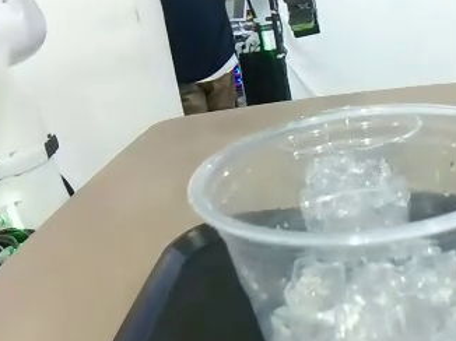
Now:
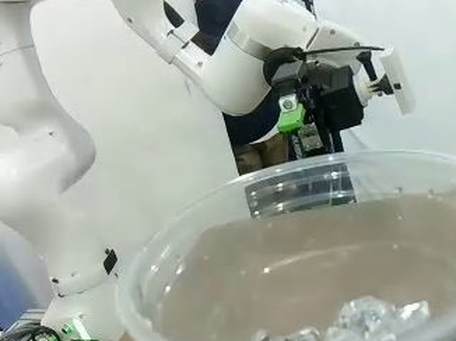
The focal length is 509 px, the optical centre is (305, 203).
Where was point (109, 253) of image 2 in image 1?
[51, 138]
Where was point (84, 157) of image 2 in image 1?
[35, 33]
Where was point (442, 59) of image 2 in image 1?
[397, 11]
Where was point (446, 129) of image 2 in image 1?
[397, 81]
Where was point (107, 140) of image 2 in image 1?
[51, 71]
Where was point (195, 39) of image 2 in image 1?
out of view
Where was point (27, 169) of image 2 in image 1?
out of view
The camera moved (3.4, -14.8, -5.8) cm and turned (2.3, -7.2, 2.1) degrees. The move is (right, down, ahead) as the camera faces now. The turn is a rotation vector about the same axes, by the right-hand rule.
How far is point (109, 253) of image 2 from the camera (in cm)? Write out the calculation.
Match in image 1: (51, 138)
Lens distortion: too large to triangulate
Depth ≈ 84.5 cm
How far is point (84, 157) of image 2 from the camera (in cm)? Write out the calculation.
Match in image 1: (35, 33)
Lens distortion: too large to triangulate
Depth ≈ 81.7 cm
